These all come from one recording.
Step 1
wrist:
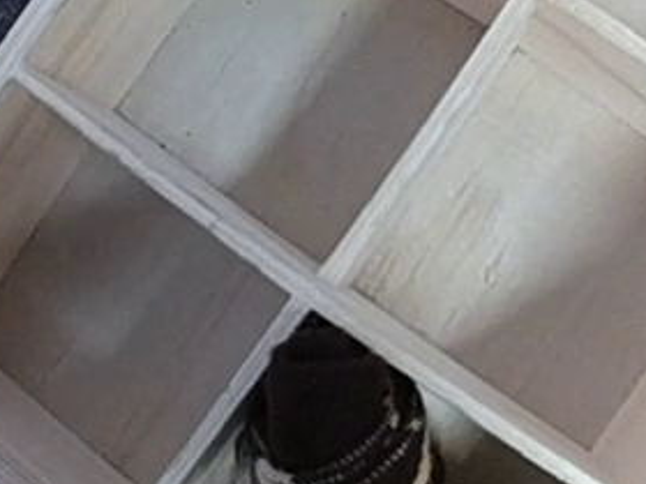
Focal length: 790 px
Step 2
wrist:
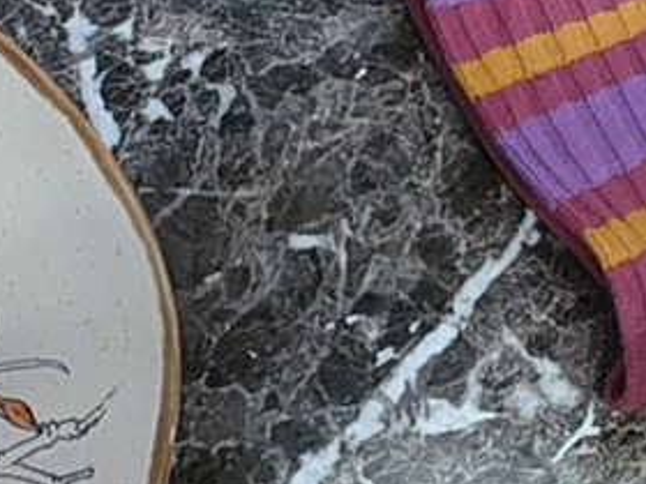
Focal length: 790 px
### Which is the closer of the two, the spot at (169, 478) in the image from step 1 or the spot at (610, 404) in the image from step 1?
the spot at (169, 478) in the image from step 1

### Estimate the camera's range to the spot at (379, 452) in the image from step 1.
approximately 13 centimeters

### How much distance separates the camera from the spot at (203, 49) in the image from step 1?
approximately 20 centimeters

